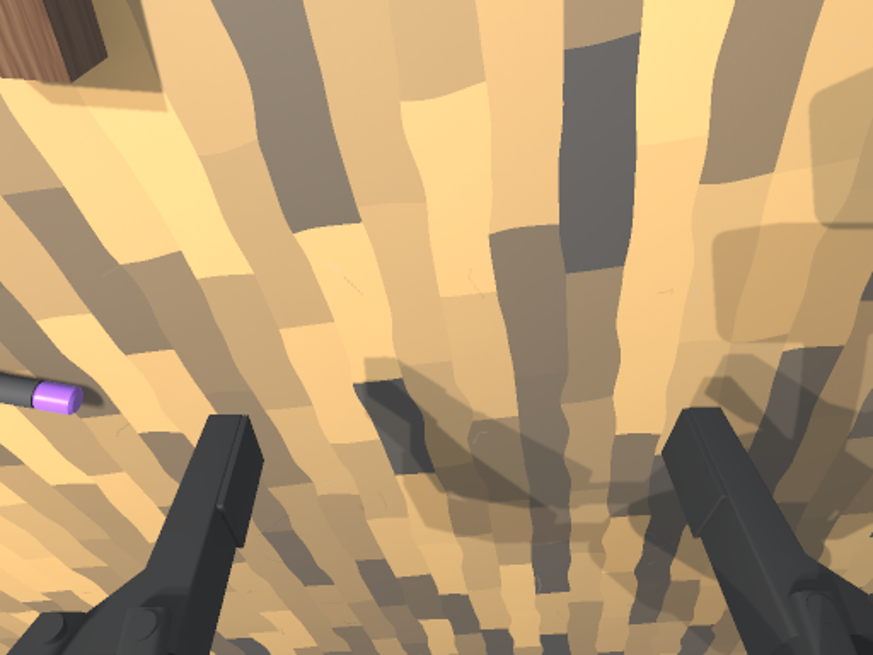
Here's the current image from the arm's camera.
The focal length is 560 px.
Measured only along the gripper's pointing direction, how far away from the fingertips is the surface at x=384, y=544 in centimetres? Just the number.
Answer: 4.3
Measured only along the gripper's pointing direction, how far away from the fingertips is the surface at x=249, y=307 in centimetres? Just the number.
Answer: 4.6
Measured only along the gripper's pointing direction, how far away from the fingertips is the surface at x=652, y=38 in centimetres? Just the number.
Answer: 4.5
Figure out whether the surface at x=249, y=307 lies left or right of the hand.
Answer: left
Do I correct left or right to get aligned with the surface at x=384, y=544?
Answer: left
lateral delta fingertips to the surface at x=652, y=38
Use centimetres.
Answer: 3.9 right
